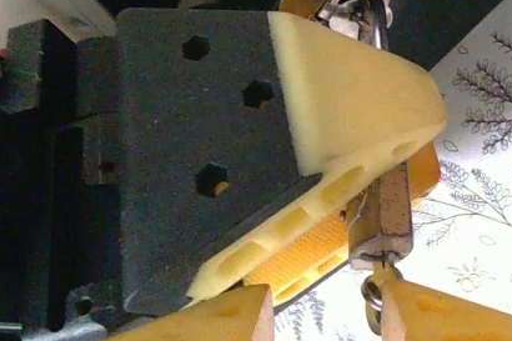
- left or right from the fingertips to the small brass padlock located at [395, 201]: right
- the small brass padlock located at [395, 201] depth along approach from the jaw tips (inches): 0.6
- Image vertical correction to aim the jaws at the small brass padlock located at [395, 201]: up
